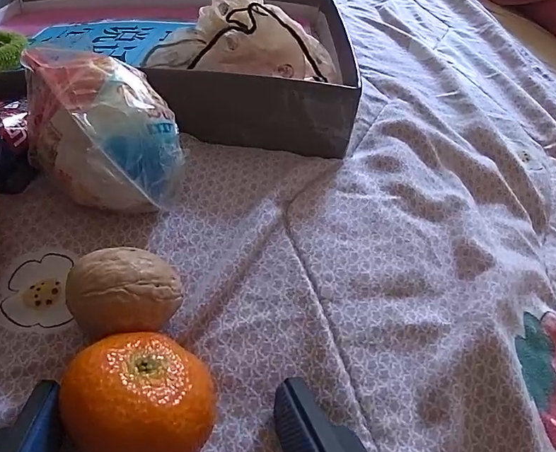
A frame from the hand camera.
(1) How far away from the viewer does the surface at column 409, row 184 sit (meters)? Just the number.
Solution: 0.189
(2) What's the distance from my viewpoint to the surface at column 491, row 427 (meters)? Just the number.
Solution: 0.111
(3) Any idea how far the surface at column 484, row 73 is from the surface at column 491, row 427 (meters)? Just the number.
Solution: 0.331
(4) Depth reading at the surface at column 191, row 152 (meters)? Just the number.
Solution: 0.190
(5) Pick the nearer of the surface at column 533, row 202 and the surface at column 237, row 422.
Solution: surface at column 237, row 422
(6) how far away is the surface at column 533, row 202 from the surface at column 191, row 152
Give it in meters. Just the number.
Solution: 0.183
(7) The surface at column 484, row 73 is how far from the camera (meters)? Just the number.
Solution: 0.347
